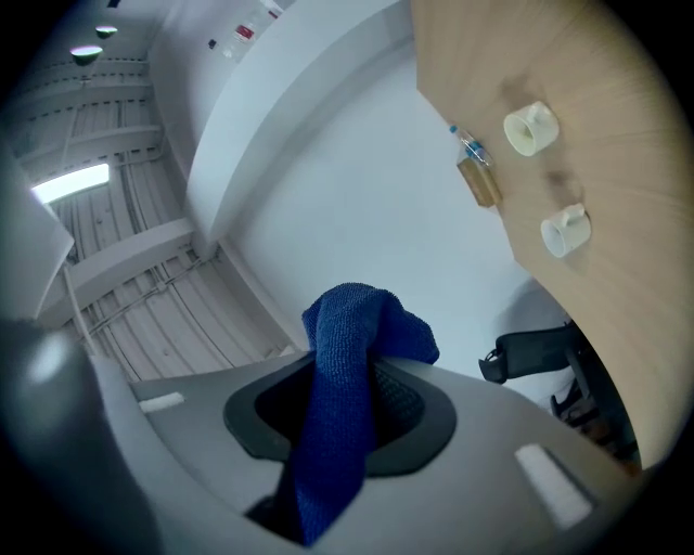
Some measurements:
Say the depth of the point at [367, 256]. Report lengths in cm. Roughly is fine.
97 cm
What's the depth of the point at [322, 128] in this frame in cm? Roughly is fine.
72 cm
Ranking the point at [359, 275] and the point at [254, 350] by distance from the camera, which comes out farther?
the point at [254, 350]
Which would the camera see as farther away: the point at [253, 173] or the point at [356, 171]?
the point at [253, 173]
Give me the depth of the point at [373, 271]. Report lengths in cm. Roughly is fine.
99 cm
